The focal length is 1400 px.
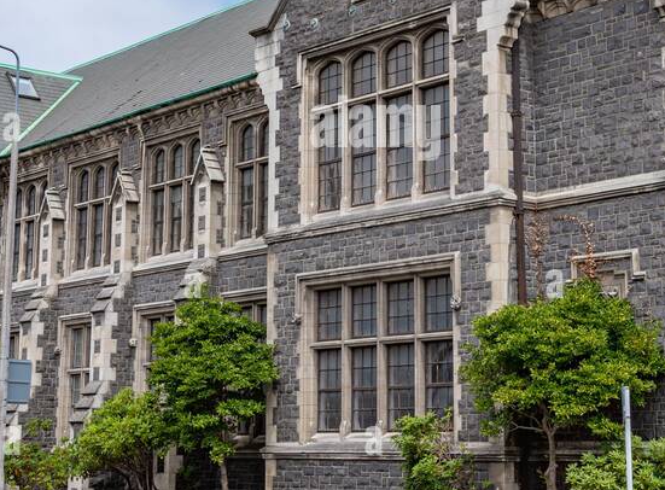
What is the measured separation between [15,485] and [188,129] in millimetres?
8847

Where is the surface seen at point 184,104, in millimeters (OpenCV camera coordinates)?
(-3332, -3162, 31556)

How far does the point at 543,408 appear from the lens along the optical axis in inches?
825

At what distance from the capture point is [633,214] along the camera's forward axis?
2152 centimetres

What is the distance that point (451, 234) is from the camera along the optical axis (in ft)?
76.4

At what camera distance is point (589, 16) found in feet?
74.3

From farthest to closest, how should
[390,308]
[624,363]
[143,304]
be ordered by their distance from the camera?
1. [143,304]
2. [390,308]
3. [624,363]

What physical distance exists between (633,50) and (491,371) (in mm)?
5529

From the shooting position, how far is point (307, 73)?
26442 mm

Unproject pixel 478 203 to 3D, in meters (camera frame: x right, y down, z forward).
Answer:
(2.37, -0.68, 22.74)

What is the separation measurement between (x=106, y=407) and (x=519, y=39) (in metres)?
11.6

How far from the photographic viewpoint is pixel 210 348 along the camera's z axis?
1035 inches

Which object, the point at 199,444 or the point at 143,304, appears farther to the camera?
the point at 143,304

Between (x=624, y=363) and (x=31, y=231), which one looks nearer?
(x=624, y=363)

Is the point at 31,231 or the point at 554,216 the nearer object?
the point at 554,216

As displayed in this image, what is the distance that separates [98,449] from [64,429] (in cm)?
677

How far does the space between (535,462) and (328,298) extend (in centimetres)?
543

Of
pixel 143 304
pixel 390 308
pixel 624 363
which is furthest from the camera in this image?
pixel 143 304

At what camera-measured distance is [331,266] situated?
83.0ft

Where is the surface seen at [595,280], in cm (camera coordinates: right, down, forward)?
(405, 55, 2157)

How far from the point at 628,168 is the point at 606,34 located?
2.29 m

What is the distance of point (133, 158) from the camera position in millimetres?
33383

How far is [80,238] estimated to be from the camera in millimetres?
35328
